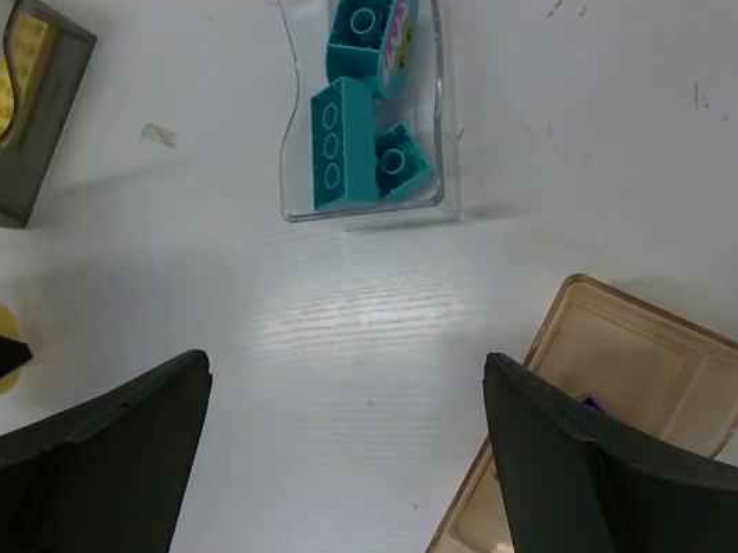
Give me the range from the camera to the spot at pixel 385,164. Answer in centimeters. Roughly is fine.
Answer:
30 cm
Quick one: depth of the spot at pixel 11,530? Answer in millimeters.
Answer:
67 mm
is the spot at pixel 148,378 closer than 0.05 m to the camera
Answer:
no
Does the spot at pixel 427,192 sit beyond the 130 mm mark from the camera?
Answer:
yes
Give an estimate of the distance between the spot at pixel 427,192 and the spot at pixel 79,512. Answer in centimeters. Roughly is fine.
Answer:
25 cm
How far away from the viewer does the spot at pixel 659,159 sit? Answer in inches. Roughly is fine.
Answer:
11 in
